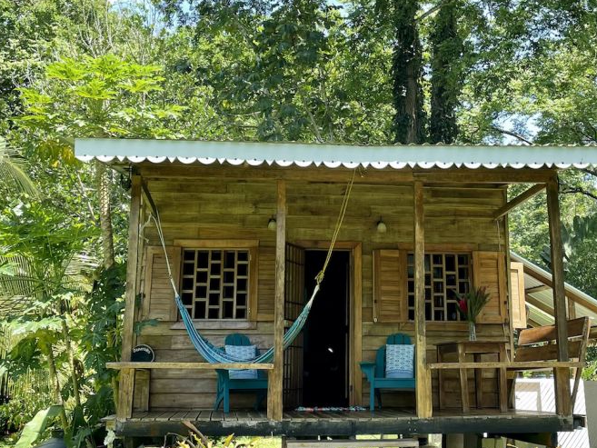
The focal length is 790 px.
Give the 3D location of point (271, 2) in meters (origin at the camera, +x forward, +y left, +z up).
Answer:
(16.22, 0.57, 4.62)

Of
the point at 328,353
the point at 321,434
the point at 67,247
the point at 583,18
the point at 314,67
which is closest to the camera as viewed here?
the point at 321,434

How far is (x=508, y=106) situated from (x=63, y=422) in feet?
57.3

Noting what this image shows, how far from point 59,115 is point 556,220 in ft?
22.2

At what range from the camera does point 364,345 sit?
920 centimetres

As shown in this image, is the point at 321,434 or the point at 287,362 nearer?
the point at 321,434

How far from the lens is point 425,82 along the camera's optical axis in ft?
59.6

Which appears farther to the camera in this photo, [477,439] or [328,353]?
[328,353]

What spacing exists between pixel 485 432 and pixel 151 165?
13.9 feet

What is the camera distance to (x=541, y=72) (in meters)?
17.9

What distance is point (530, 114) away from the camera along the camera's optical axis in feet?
81.7

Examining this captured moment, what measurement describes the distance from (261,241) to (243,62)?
8606 millimetres

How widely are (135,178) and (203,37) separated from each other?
1108cm

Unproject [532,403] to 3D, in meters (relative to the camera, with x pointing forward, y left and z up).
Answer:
(11.09, -3.28, -2.48)

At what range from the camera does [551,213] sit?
7679mm

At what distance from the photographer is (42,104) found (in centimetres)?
1105

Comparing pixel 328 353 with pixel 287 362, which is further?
pixel 328 353

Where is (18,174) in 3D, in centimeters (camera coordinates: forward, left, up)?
(1120, 386, 70)

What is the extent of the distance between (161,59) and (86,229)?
1001cm

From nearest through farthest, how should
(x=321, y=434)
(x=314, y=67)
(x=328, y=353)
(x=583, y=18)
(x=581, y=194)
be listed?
(x=321, y=434) → (x=328, y=353) → (x=583, y=18) → (x=314, y=67) → (x=581, y=194)

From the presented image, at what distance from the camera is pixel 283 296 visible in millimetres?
7380

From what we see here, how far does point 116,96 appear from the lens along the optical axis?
1168cm

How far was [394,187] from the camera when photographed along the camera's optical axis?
952 cm
